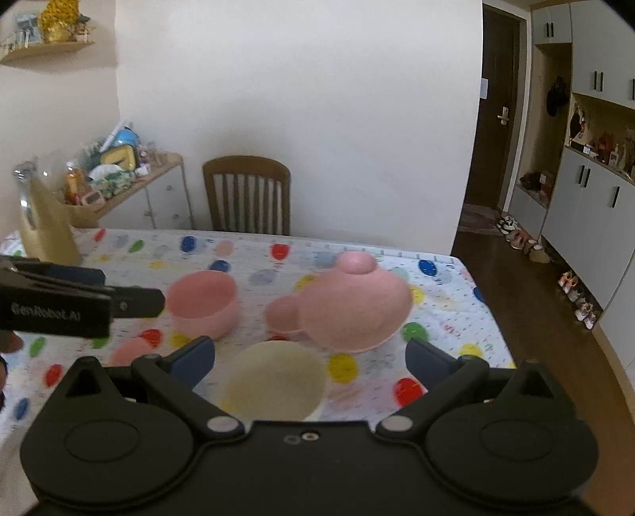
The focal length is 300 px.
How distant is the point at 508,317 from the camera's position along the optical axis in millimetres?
1474

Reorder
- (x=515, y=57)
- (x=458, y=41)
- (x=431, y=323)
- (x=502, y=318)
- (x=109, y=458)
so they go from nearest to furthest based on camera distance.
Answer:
1. (x=109, y=458)
2. (x=431, y=323)
3. (x=458, y=41)
4. (x=502, y=318)
5. (x=515, y=57)

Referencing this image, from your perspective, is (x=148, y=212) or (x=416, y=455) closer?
(x=416, y=455)

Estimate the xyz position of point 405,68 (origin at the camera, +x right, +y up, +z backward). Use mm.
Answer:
(363, 785, -906)

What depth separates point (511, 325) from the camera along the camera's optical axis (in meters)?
1.422

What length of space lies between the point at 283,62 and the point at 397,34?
462 mm

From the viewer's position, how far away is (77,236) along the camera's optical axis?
653mm

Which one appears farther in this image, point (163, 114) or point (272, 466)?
point (163, 114)

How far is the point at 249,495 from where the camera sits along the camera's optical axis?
0.124ft

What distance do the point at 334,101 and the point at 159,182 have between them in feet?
2.555

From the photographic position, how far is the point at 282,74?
98.4 centimetres

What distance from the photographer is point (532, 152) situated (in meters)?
2.115

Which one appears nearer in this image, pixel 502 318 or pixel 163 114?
pixel 163 114

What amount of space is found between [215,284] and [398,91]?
1017 millimetres

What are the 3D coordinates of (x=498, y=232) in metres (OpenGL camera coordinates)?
(1.715, 0.350, -2.313)

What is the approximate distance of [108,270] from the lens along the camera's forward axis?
538 mm

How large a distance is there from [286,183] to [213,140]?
431mm

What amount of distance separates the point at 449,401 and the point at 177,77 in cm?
143.4

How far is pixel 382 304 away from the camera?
460 millimetres

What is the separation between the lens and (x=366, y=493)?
39 millimetres

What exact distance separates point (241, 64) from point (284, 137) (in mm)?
376

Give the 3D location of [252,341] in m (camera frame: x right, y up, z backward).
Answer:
(-0.085, -0.100, -0.408)

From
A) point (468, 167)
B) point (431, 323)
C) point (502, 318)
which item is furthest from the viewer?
point (502, 318)
